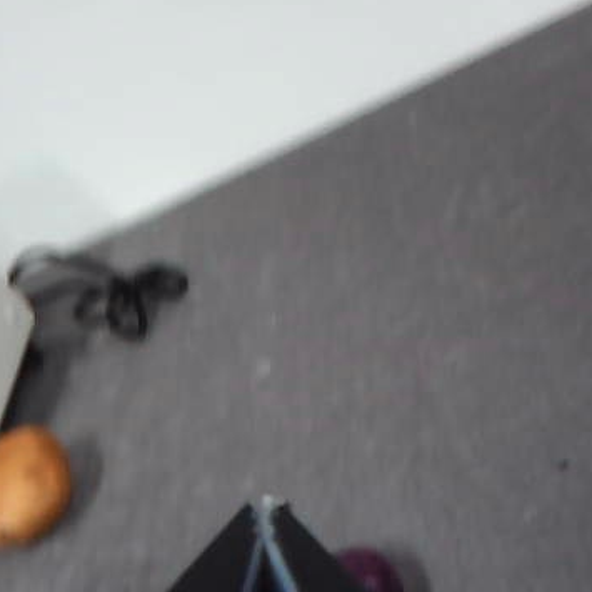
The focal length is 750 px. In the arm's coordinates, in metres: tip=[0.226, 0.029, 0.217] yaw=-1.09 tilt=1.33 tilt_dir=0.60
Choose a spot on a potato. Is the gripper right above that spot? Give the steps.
Potato: pixel (20, 487)
Where the gripper would land: below the picture
Gap right in the picture ≈ -0.240 m
Gap up in the picture ≈ 0.244 m
Picture right, in the arm's axes = (cos(yaw), sin(yaw)) = (cos(-1.09), sin(-1.09)) = (0.462, -0.887)
Picture up, in the arm's axes = (-sin(yaw), cos(yaw)) = (0.887, 0.462)
Move = gap right × picture right + gap up × picture up = -0.240 × (0.462, -0.887) + 0.244 × (0.887, 0.462) = (0.106, 0.326) m
New position = tip + move = (0.226, 0.029) + (0.106, 0.326) = (0.332, 0.355) m
Distance to move = √(0.106² + 0.326²) = 0.343 m
Lined up (within 0.02 m)? 0.343 ≥ 0.02, so no
